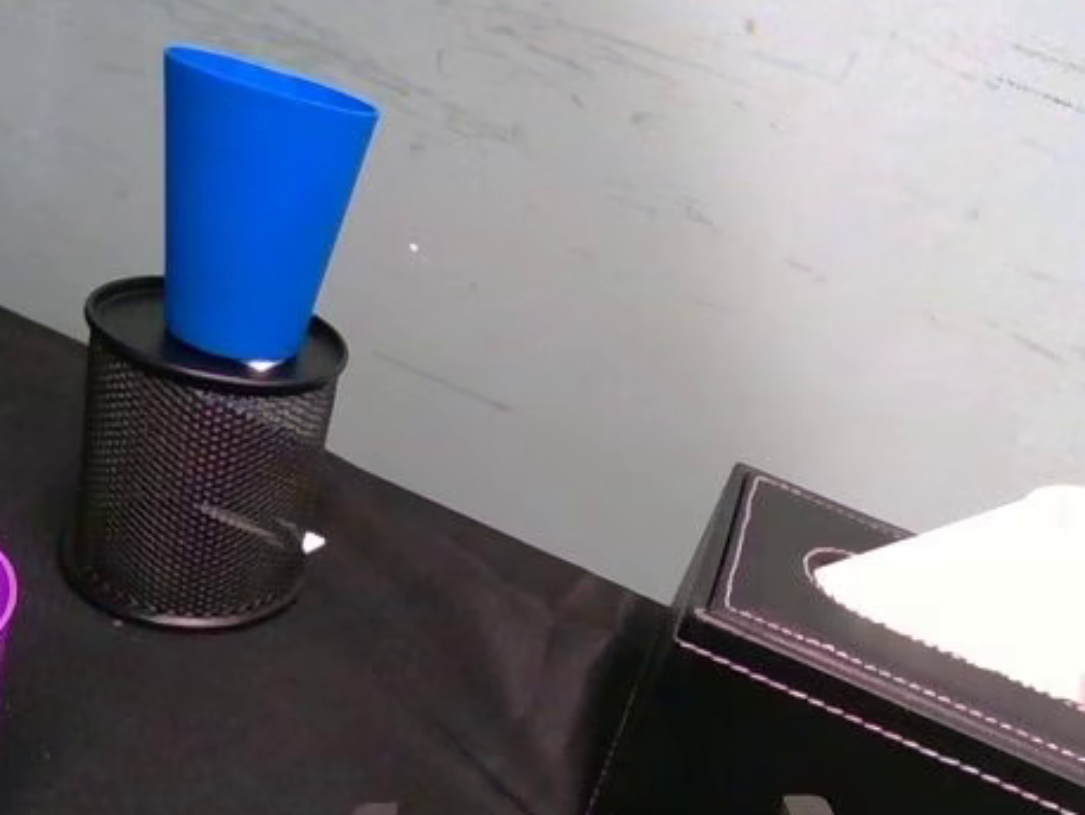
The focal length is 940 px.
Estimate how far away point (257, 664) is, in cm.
32.0
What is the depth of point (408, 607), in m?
0.374
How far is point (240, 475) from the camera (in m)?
0.299
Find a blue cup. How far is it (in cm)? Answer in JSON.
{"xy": [268, 143], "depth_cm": 25.8}
